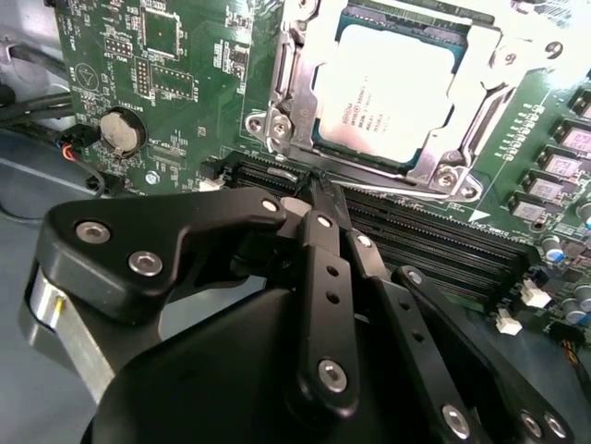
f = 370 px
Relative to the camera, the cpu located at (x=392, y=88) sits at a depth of 12.9 cm.
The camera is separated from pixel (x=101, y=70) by 16.7 cm.
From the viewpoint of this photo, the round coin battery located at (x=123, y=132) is 17.6 cm away.
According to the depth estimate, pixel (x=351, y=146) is 14.6 cm from the camera.
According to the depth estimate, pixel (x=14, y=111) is 20.1 cm from the camera.
